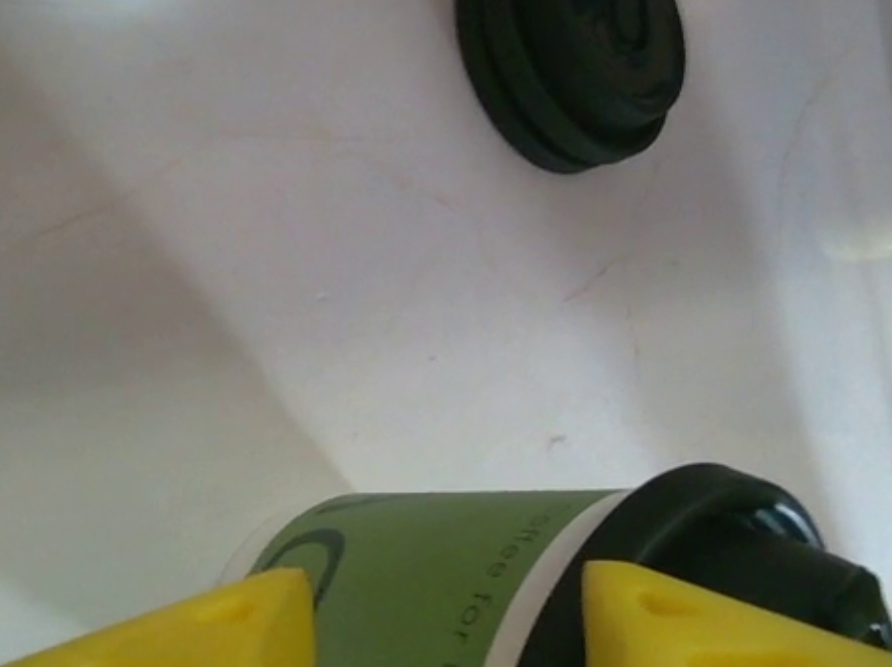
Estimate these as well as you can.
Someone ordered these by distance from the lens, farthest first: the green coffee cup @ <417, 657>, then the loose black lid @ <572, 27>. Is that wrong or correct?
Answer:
wrong
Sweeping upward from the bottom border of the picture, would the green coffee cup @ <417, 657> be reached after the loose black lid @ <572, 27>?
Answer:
no
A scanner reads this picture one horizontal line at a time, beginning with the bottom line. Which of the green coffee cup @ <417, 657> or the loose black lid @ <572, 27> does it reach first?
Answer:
the green coffee cup
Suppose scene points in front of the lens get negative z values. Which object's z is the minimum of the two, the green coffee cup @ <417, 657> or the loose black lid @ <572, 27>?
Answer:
the loose black lid
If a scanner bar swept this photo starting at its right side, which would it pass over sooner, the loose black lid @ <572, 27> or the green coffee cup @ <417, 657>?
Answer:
the loose black lid
